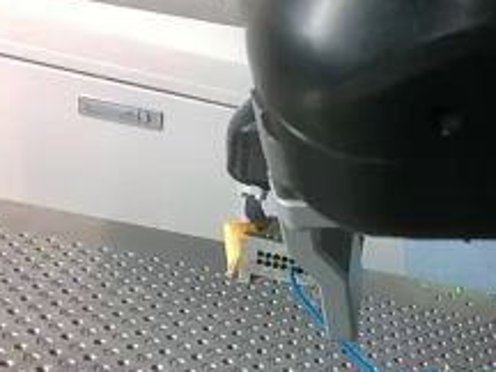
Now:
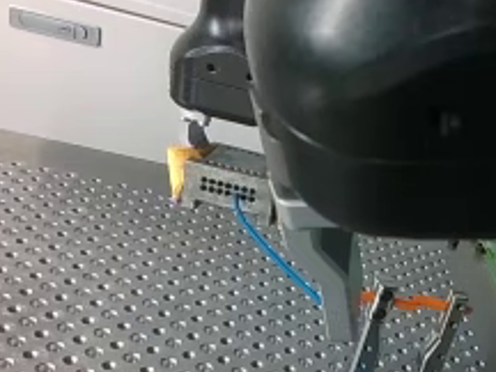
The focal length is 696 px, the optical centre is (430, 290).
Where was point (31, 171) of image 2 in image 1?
[90, 251]
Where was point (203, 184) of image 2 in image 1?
[259, 258]
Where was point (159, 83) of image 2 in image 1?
[217, 160]
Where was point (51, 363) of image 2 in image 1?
out of view
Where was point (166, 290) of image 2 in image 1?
[220, 370]
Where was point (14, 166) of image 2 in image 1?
[74, 247]
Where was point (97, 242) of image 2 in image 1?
[153, 321]
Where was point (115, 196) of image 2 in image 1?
[173, 274]
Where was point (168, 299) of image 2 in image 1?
out of view
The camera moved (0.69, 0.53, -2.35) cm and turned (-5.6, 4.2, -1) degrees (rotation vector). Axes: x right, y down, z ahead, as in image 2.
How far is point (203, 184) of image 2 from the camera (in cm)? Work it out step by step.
Same point in image 1: (259, 258)
Lens distortion: small
Without the rotation = (259, 258) rotated by (5.6, -4.2, 1) degrees = (203, 184)
Disparity in x = 203 − 203 = 0 px, too small to triangulate
Depth by eye ≈ 35.0 cm
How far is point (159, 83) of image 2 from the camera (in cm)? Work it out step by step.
Same point in image 1: (217, 160)
Lens distortion: small
Without the rotation = (217, 160) rotated by (5.6, -4.2, 1) degrees = (157, 79)
Disparity in y = 79 − 83 = -4 px, too small to triangulate
Depth by eye ≈ 101.7 cm
